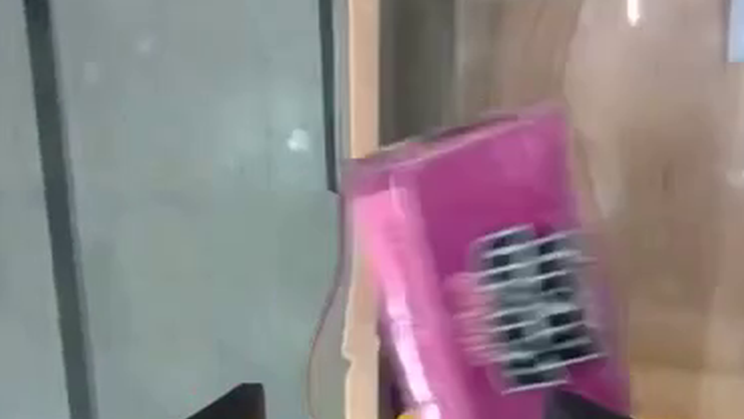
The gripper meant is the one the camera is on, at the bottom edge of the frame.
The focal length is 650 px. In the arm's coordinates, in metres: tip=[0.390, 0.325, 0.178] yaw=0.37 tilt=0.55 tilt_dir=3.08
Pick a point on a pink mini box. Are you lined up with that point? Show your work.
Pink mini box: at (492, 325)
Spot straight below the gripper: (453, 384)
Offset right in the picture ≈ 0.008 m
Offset up in the picture ≈ 0.012 m
Picture right, in the arm's axes = (cos(yaw), sin(yaw)) = (cos(0.37), sin(0.37)) = (0.932, 0.362)
Picture up, in the arm's axes = (-sin(yaw), cos(yaw)) = (-0.362, 0.932)
Move = offset right × picture right + offset up × picture up = 0.008 × (0.932, 0.362) + 0.012 × (-0.362, 0.932) = (0.003, 0.014) m
Target = tip + move = (0.390, 0.325) + (0.003, 0.014) = (0.393, 0.339) m
Length of the move = √(0.003² + 0.014²) = 0.014 m
Lined up (within 0.02 m)? 0.014 < 0.02, so yes
